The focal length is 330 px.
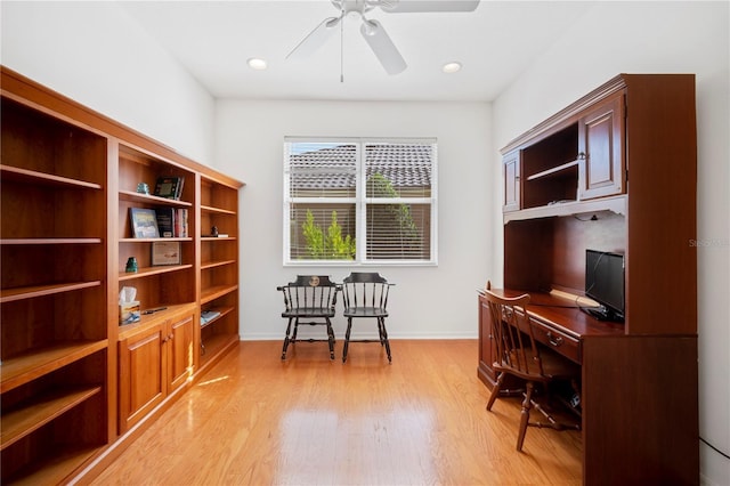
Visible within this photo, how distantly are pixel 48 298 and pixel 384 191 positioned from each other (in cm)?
311

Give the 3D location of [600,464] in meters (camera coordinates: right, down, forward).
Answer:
(1.14, 1.08, 1.62)

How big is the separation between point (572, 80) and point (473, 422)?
8.75ft

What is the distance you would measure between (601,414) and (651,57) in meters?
2.02

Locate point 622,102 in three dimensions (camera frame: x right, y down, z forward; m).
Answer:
(1.27, -0.70, 1.65)

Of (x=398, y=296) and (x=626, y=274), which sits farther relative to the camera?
(x=398, y=296)

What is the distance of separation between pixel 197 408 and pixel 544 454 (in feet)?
7.54

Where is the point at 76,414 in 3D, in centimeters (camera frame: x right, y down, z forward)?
(-157, 94, 182)

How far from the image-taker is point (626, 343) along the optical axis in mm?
1632

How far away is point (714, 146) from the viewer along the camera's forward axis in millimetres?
1611

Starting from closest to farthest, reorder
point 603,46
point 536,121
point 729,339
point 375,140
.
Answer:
point 729,339
point 603,46
point 536,121
point 375,140

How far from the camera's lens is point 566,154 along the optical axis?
2.63 m

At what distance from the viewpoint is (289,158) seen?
3992 millimetres

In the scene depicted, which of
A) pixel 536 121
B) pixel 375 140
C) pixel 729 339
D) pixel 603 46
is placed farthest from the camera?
pixel 375 140

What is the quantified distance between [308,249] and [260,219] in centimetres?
66

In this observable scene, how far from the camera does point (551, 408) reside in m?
2.42

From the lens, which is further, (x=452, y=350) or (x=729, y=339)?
(x=452, y=350)

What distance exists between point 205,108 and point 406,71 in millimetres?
2218

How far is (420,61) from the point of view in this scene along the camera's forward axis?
3.08m

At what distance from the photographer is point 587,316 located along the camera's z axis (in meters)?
2.03

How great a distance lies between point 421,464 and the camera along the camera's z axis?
72.7 inches

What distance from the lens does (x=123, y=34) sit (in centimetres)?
241

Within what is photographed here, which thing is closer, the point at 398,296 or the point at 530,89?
the point at 530,89
